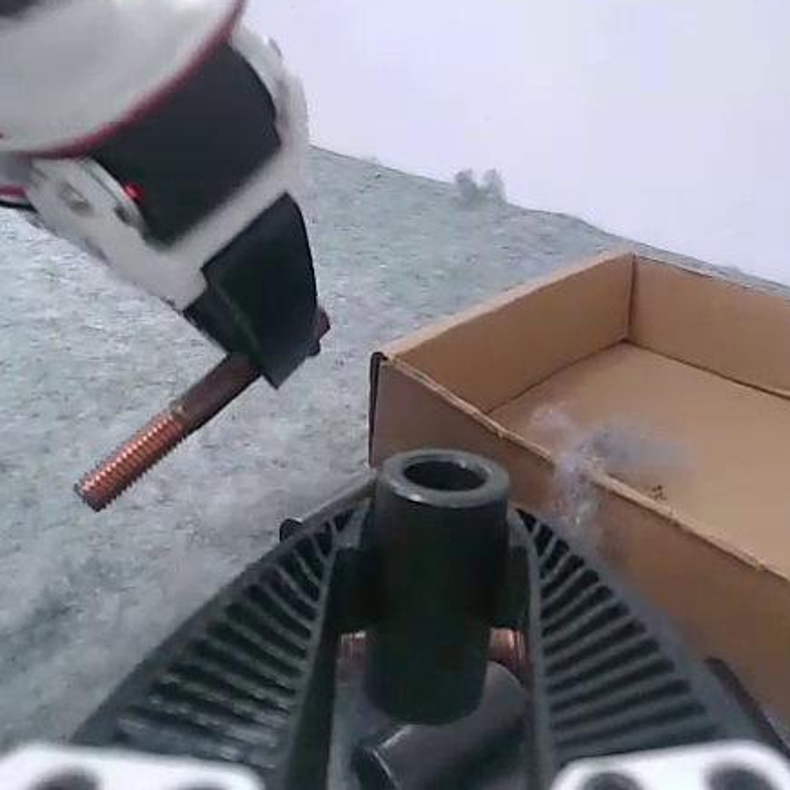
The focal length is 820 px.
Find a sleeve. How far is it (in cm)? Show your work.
Location: (433, 592)
Edges: (419, 724), (449, 451)
Apparent size = √((449 − 419)² + (724 − 451)²) = 275 px
Real size ≈ 3.7 cm
Depth = focal length × real size / apparent size = 820 × 3.7 / 275 = 11.0 cm
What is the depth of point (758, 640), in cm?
18.2
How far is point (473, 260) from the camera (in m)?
0.42
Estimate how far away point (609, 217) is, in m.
0.48
